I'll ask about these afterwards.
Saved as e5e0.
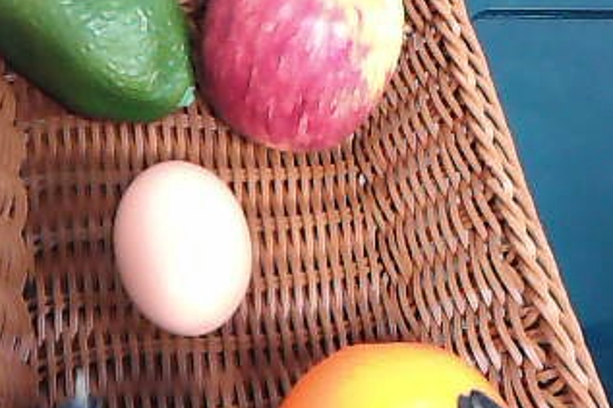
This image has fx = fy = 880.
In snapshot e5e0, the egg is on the left.
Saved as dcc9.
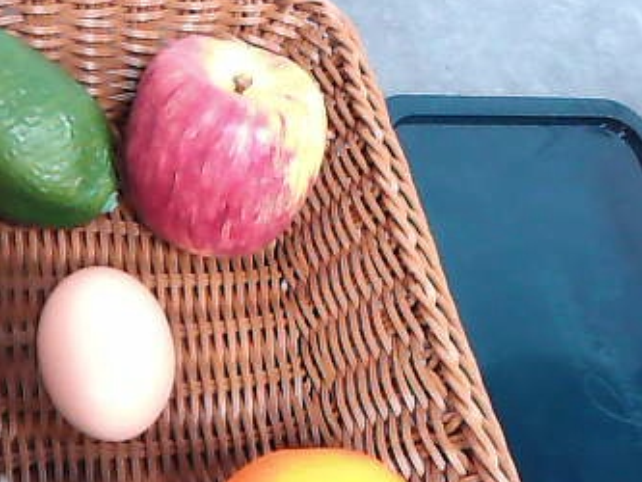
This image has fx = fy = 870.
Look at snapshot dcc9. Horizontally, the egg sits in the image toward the left.
